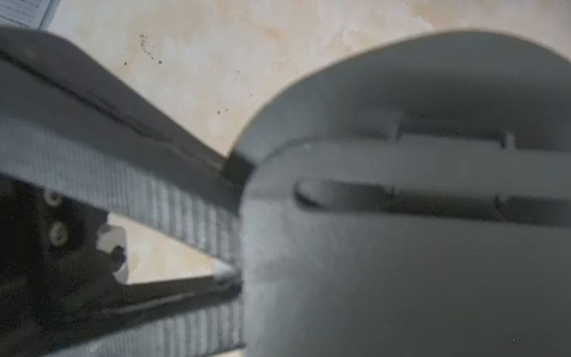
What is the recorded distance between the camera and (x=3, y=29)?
9.9 cm

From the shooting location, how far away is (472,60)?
2.97 inches

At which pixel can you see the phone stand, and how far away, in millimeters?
(445, 302), 66 millimeters

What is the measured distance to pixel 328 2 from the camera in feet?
1.290

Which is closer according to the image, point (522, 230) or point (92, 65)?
point (522, 230)

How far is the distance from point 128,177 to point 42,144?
0.041ft

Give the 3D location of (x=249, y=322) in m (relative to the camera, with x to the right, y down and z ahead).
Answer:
(-0.005, 0.021, 0.075)

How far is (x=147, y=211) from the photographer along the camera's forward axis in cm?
8.6

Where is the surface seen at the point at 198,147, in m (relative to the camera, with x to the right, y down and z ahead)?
(-0.014, -0.005, 0.096)

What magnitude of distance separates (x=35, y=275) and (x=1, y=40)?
3.7cm

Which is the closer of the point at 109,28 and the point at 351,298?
the point at 351,298

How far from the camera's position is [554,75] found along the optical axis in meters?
0.071

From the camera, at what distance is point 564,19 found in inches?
11.61

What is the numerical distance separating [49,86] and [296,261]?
1.91 inches

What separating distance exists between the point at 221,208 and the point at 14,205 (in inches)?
1.49

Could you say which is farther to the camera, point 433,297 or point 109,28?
point 109,28

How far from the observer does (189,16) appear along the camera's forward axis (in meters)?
0.464

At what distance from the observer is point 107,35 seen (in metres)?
0.511
